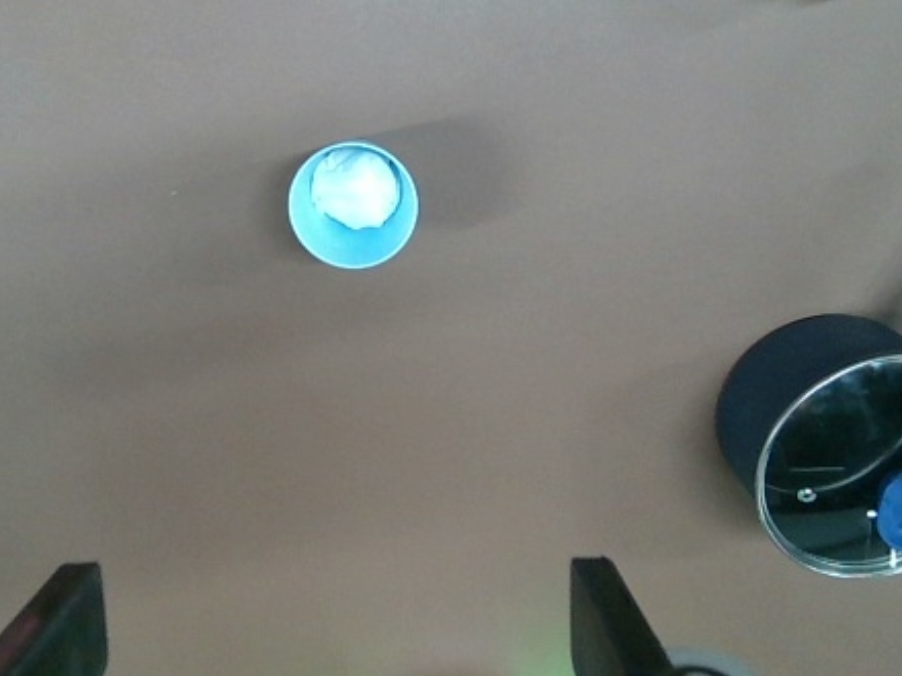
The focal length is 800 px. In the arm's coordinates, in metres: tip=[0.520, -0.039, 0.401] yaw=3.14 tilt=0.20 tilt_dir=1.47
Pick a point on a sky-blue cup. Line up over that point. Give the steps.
Sky-blue cup: pixel (339, 246)
Spot straight below the gripper: (381, 188)
Error right in the picture ≈ -0.029 m
Error up in the picture ≈ -0.037 m
Picture right, in the arm's axes = (cos(yaw), sin(yaw)) = (cos(3.14), sin(3.14)) = (-1.000, 0.002)
Picture up, in the arm's axes = (-sin(yaw), cos(yaw)) = (-0.002, -1.000)
Move = error right · picture right + error up · picture up = -0.029 · (-1.000, 0.002) + (-0.037) · (-0.002, -1.000) = (0.029, 0.037) m
Target = tip + move = (0.520, -0.039) + (0.029, 0.037) = (0.549, -0.002) m
Distance to move = √(0.029² + 0.037²) = 0.047 m
Lined up before moving (within 0.02 m)? 0.047 ≥ 0.02, so no
